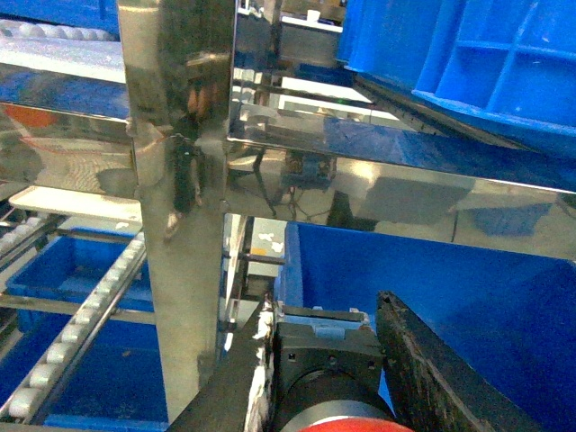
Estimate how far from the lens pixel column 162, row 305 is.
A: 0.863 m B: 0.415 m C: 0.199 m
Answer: C
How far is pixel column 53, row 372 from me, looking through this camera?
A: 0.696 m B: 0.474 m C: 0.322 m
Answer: B
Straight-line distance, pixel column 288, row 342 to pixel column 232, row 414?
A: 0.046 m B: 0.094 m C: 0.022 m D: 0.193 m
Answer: C
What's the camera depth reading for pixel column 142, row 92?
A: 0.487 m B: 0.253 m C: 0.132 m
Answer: C
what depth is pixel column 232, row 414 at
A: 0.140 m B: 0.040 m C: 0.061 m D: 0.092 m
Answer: C
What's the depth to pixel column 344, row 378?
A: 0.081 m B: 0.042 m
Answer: A
